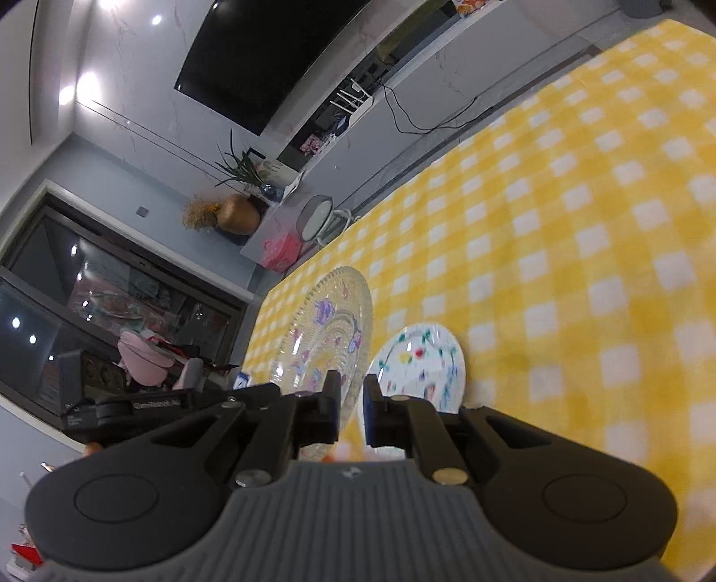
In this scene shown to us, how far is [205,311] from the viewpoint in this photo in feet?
9.760

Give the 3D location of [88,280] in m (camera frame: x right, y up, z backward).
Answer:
(-2.441, 0.196, -2.368)

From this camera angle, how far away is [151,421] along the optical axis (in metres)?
0.171

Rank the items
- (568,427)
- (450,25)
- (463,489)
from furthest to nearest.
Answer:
1. (450,25)
2. (568,427)
3. (463,489)

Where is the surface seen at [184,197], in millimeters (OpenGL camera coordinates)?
(-1484, 911, -2569)

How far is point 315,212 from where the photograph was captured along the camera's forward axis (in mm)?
1631

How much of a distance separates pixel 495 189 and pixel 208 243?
277.7cm

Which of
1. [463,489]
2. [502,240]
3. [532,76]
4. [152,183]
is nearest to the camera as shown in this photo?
[463,489]

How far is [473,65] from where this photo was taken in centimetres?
116.1

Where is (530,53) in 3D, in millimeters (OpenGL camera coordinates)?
(781, 1097, -1021)

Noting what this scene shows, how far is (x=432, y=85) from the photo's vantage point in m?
1.302

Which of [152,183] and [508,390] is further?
[152,183]

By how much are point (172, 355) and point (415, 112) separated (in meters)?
1.876

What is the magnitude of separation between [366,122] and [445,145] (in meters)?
0.468

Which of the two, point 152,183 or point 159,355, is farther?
point 152,183

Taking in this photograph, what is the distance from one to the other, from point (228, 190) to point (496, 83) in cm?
204.4

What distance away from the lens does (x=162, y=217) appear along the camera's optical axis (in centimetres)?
249.7

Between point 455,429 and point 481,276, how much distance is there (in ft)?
0.880

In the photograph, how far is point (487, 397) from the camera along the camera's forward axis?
25.6cm

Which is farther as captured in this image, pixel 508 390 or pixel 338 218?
pixel 338 218

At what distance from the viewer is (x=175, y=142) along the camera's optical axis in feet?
6.720

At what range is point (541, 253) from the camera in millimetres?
272

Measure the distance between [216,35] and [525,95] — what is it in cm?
156.7
